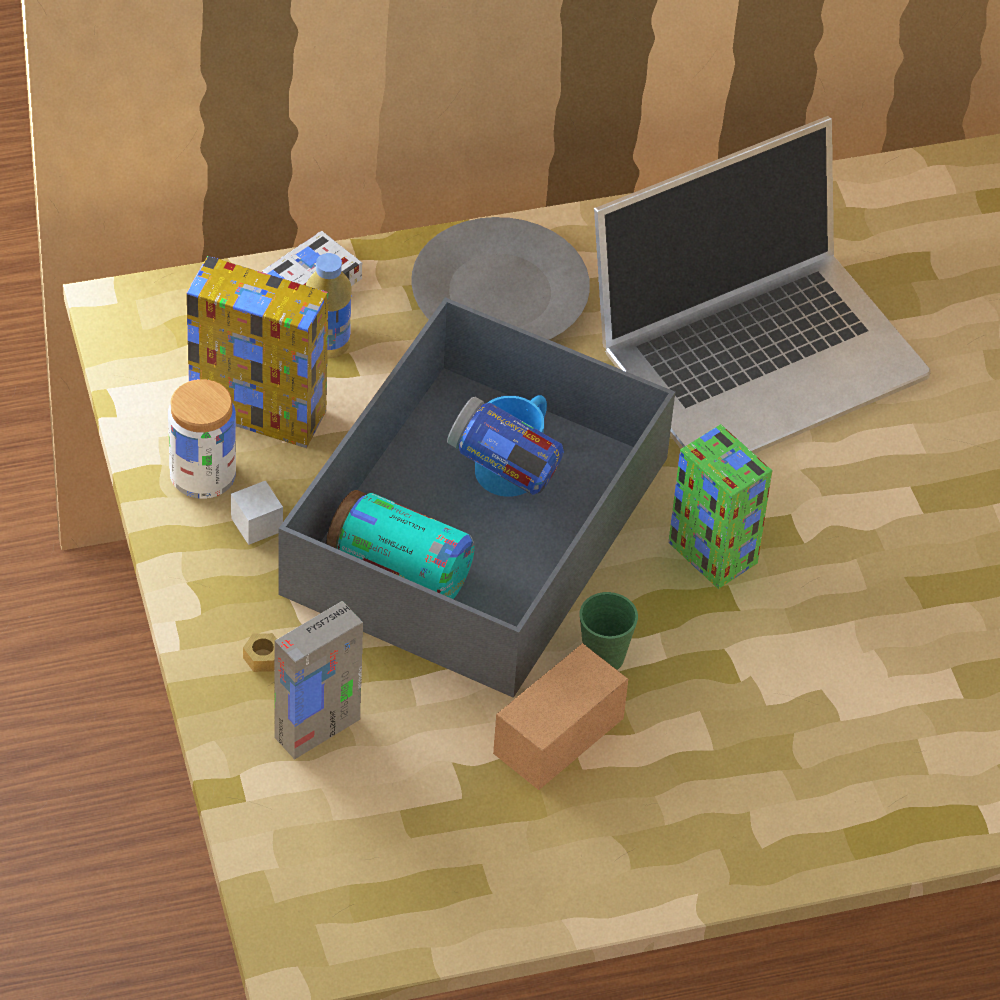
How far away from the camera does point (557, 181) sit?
4838 mm

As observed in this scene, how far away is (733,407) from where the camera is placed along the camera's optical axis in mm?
4499

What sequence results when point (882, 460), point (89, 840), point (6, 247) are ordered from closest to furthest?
point (882, 460) → point (89, 840) → point (6, 247)

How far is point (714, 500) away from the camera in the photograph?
167.07 inches

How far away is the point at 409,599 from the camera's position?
4.188 meters

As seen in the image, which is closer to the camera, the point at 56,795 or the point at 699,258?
the point at 699,258

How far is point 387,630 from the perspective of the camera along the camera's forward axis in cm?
425.0

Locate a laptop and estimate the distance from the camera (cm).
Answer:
[746,296], 461.4 cm

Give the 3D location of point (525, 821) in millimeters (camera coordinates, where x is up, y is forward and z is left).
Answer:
(-350, 4121, -28)

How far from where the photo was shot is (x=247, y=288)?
431.7cm

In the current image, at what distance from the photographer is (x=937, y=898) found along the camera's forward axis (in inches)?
190.99

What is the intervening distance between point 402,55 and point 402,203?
0.260m

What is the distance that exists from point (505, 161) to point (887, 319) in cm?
54.1

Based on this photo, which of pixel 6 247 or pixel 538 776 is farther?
pixel 6 247

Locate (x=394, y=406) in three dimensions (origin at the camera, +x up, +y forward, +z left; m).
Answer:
(0.109, 4.409, 0.123)

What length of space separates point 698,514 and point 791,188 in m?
0.497

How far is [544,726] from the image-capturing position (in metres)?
4.110

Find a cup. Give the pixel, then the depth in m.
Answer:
(608, 626), 4.262 m

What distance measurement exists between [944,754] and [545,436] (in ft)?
1.879
